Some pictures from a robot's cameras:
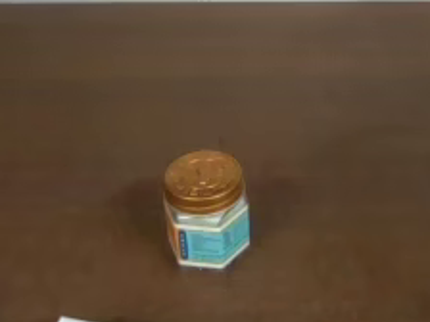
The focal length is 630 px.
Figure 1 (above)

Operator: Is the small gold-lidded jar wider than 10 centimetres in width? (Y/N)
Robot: N
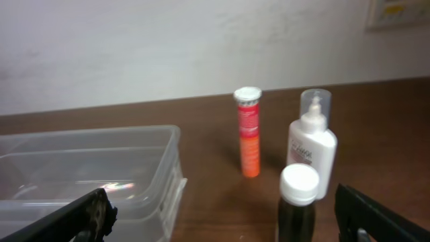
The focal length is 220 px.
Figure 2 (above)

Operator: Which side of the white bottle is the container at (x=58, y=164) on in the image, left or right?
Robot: left
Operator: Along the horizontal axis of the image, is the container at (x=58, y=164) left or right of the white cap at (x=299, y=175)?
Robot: left
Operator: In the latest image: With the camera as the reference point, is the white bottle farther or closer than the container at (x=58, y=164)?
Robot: closer
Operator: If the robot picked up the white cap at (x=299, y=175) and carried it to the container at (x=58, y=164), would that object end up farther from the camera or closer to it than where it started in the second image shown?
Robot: farther
